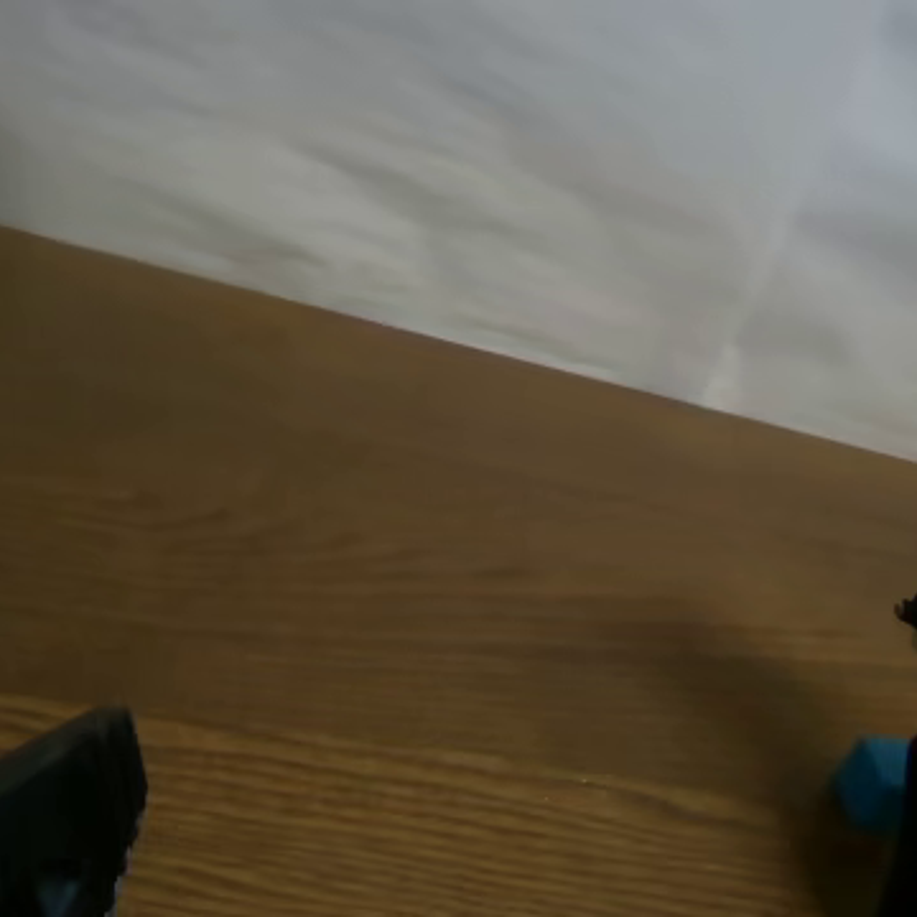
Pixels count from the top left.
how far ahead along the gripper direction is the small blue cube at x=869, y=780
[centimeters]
18.2 cm
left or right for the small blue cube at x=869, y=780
Right
